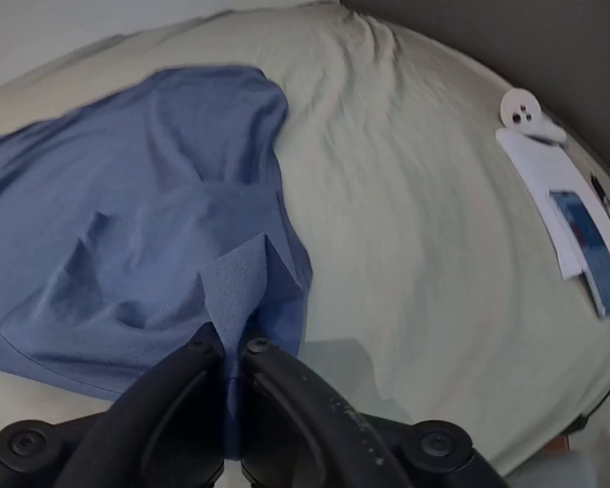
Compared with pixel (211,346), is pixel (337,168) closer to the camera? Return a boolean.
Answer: false
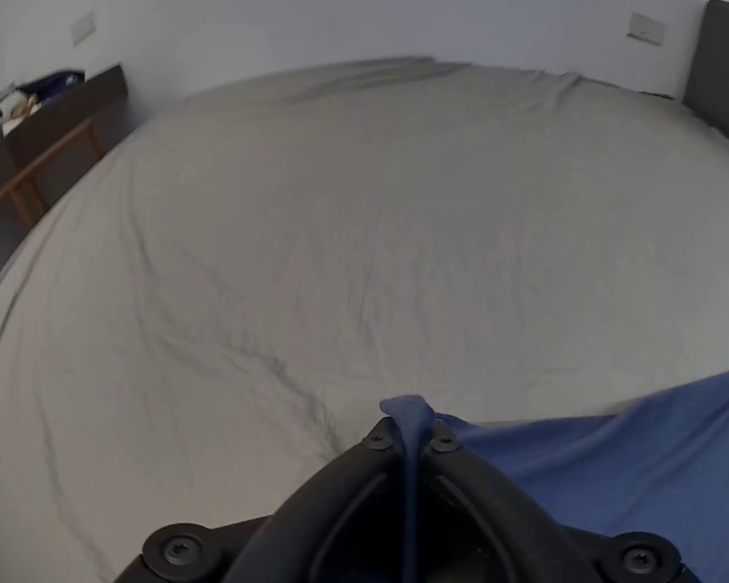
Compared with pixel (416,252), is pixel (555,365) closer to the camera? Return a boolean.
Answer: true
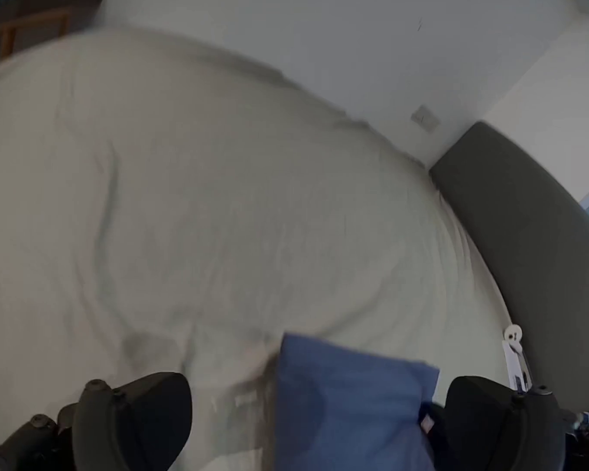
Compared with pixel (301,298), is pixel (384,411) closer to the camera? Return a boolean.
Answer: true
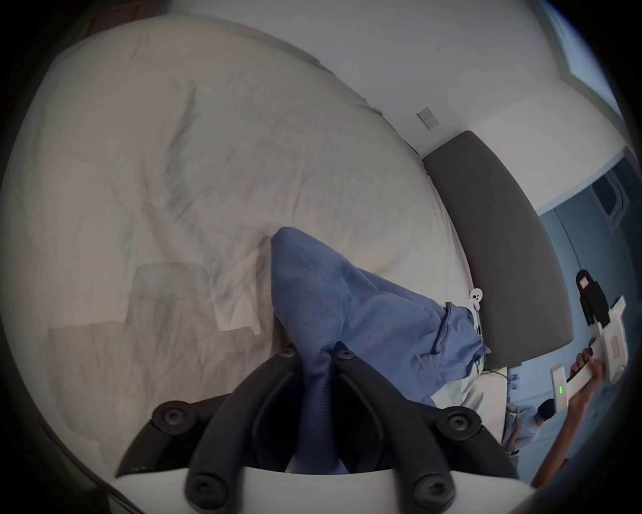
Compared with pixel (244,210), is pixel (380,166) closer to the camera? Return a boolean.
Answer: false
